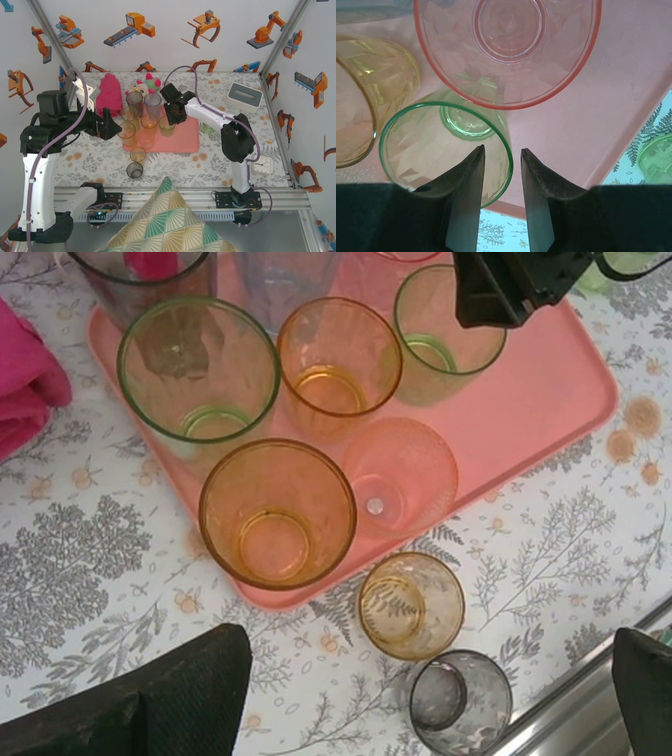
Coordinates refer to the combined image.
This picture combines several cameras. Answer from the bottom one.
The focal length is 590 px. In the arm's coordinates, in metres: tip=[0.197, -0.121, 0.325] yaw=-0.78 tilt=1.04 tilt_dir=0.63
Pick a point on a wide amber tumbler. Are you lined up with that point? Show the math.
Wide amber tumbler: pixel (276, 515)
Spot straight below the gripper: (326, 648)
Error right in the image: about -0.040 m
Error up in the image: about 0.099 m
Image right, in the arm's axes = (cos(yaw), sin(yaw)) = (cos(-0.78), sin(-0.78)) = (0.711, -0.703)
Image up, in the arm's axes = (-sin(yaw), cos(yaw)) = (0.703, 0.711)
Move = error right * image right + error up * image up = -0.040 * (0.711, -0.703) + 0.099 * (0.703, 0.711) = (0.041, 0.099) m
New position = tip + move = (0.197, -0.121) + (0.041, 0.099) = (0.238, -0.022) m
Length of the move = sqrt(0.041^2 + 0.099^2) = 0.107 m
Lined up (within 0.02 m)? 0.107 >= 0.02, so no
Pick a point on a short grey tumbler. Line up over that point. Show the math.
Short grey tumbler: pixel (461, 704)
Spot straight below the gripper: (326, 648)
Error right in the image: about 0.102 m
Error up in the image: about -0.042 m
Image right, in the arm's axes = (cos(yaw), sin(yaw)) = (cos(-0.78), sin(-0.78)) = (0.711, -0.703)
Image up, in the arm's axes = (-sin(yaw), cos(yaw)) = (0.703, 0.711)
Move = error right * image right + error up * image up = 0.102 * (0.711, -0.703) + (-0.042) * (0.703, 0.711) = (0.043, -0.102) m
New position = tip + move = (0.197, -0.121) + (0.043, -0.102) = (0.240, -0.223) m
Length of the move = sqrt(0.043^2 + (-0.102)^2) = 0.111 m
Lined up before the move (within 0.02 m)? 0.111 >= 0.02, so no
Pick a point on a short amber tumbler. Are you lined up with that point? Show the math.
Short amber tumbler: pixel (413, 606)
Spot straight below the gripper: (326, 648)
Error right in the image: about 0.068 m
Error up in the image: about 0.034 m
Image right, in the arm's axes = (cos(yaw), sin(yaw)) = (cos(-0.78), sin(-0.78)) = (0.711, -0.703)
Image up, in the arm's axes = (-sin(yaw), cos(yaw)) = (0.703, 0.711)
Move = error right * image right + error up * image up = 0.068 * (0.711, -0.703) + 0.034 * (0.703, 0.711) = (0.072, -0.024) m
New position = tip + move = (0.197, -0.121) + (0.072, -0.024) = (0.269, -0.145) m
Length of the move = sqrt(0.072^2 + (-0.024)^2) = 0.076 m
Lined up (within 0.02 m)? 0.076 >= 0.02, so no
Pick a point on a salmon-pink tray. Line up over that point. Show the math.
Salmon-pink tray: pixel (549, 397)
Spot straight below the gripper: (326, 648)
Error right in the image: about 0.192 m
Error up in the image: about 0.222 m
Image right, in the arm's axes = (cos(yaw), sin(yaw)) = (cos(-0.78), sin(-0.78)) = (0.711, -0.703)
Image up, in the arm's axes = (-sin(yaw), cos(yaw)) = (0.703, 0.711)
Move = error right * image right + error up * image up = 0.192 * (0.711, -0.703) + 0.222 * (0.703, 0.711) = (0.293, 0.023) m
New position = tip + move = (0.197, -0.121) + (0.293, 0.023) = (0.490, -0.098) m
Length of the move = sqrt(0.293^2 + 0.023^2) = 0.294 m
Lined up before the move (within 0.02 m)? 0.294 >= 0.02, so no
